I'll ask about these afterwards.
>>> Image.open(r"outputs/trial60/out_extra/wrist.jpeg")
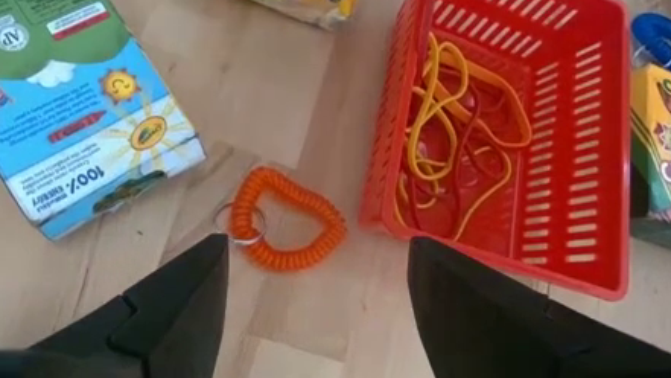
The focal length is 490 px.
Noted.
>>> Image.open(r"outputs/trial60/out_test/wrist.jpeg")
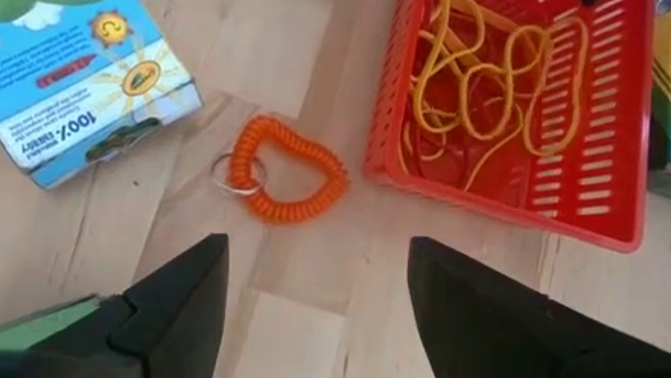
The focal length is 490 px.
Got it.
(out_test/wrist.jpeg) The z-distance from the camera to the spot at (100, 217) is 195 millimeters.
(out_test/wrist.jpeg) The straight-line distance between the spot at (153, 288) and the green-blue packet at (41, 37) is 147 millimeters.
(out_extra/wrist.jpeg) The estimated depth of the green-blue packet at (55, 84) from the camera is 184 millimeters.
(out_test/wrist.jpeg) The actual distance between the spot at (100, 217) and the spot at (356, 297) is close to 117 millimeters.
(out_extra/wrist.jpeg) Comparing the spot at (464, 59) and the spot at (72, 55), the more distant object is the spot at (464, 59).
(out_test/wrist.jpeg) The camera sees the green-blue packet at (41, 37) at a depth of 173 millimeters.
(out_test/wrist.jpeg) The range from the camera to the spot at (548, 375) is 65 millimeters.
